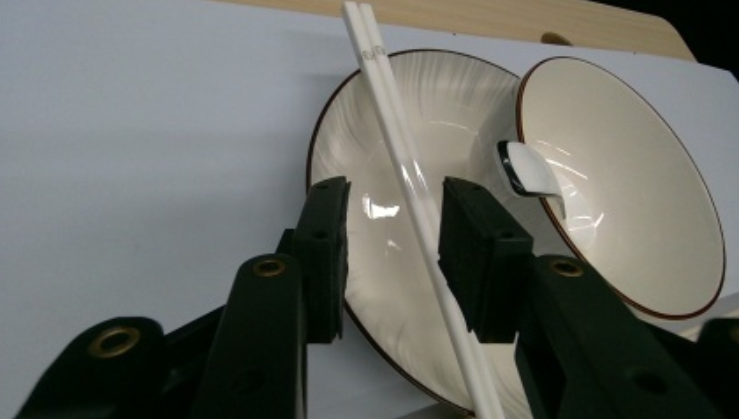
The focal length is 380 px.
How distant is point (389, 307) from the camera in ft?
0.532

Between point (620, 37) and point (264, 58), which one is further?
point (620, 37)

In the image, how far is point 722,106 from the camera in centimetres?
38.8

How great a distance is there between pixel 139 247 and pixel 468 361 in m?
0.131

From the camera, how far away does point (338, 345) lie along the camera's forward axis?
157 millimetres

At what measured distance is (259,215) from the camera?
0.549ft

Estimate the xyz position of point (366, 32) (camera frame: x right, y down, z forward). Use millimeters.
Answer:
(-1, -85, 184)

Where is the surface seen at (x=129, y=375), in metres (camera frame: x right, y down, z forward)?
(-0.033, 0.023, 0.052)

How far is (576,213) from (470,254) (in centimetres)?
14.1

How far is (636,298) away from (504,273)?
0.388 feet

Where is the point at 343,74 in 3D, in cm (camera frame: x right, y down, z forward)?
(-1.5, -7.7, 21.8)

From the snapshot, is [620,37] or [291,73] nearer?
[291,73]

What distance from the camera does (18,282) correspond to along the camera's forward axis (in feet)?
0.415

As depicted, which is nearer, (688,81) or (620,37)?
(688,81)

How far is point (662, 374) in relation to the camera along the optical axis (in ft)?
0.166

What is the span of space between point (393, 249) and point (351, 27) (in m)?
0.108

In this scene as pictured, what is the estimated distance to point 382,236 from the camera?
0.579ft

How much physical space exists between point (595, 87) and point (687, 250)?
8.5 centimetres

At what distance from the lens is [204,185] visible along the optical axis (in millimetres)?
164

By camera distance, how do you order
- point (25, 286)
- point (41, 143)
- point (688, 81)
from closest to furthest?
point (25, 286) → point (41, 143) → point (688, 81)

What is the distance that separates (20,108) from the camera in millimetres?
149

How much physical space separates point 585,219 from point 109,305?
215 mm

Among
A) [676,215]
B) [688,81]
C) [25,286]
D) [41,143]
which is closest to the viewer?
[25,286]
